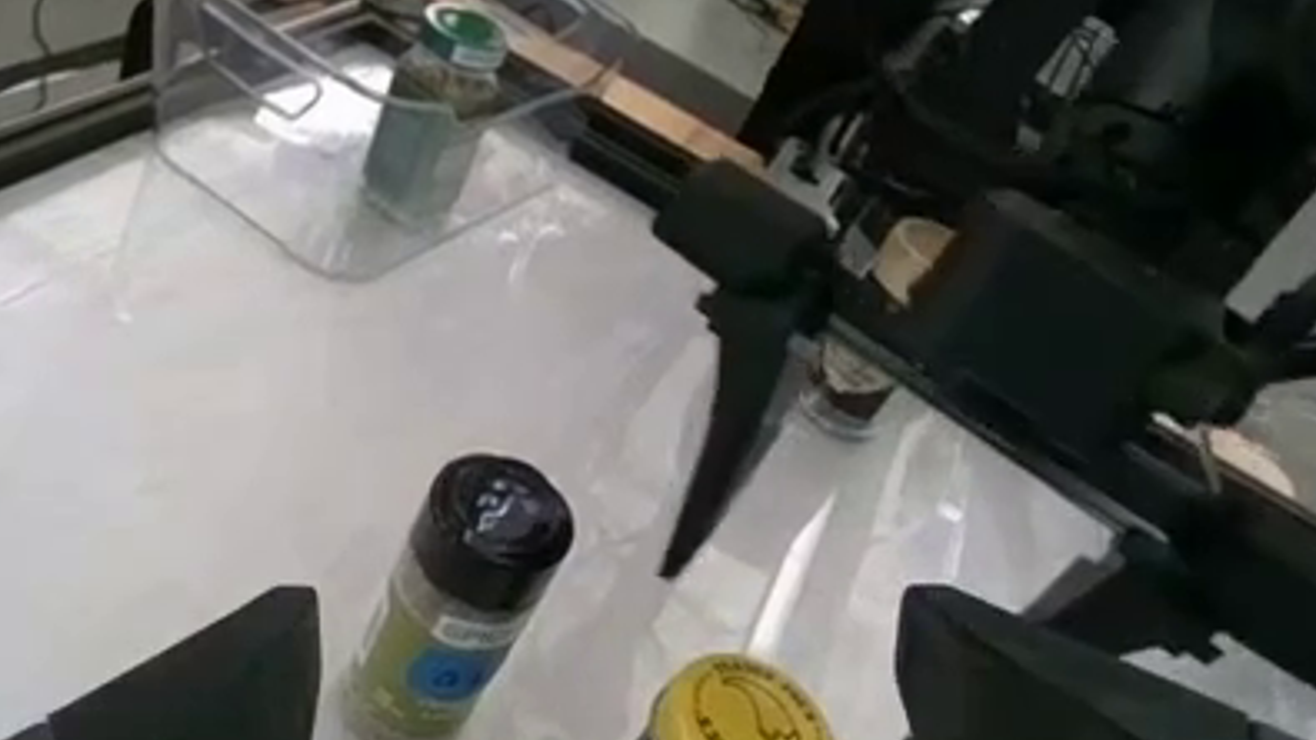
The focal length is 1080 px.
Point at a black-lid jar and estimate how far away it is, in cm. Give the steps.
Location: (468, 598)
Edges: (391, 573), (516, 643)
Size in the image = √((516 - 391)² + (643 - 573)²) = 143 px
Physical size ≈ 4.3 cm
Depth = focal length × physical size / size in the image = 1080 × 4.3 / 143 = 32.5 cm
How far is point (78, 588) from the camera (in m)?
0.367
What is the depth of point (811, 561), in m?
0.517
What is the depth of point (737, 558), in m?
0.500
